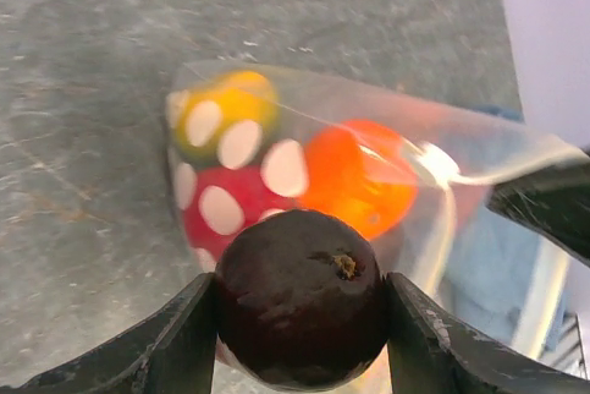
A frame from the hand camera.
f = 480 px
* **the dark purple fruit located at (299, 283) physical width (centimeters):** 5
* **distance camera to the dark purple fruit located at (299, 283) (centimeters):** 13
